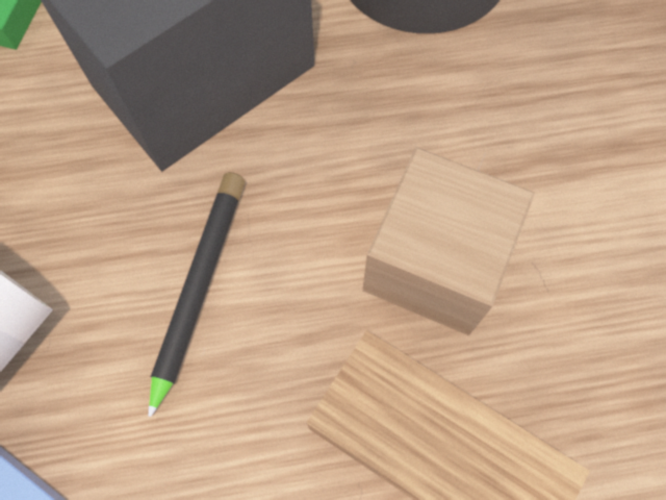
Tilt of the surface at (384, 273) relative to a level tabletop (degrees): 90
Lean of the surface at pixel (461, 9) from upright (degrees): 6
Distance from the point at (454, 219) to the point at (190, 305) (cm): 10.8
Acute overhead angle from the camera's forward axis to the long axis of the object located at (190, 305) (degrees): 16
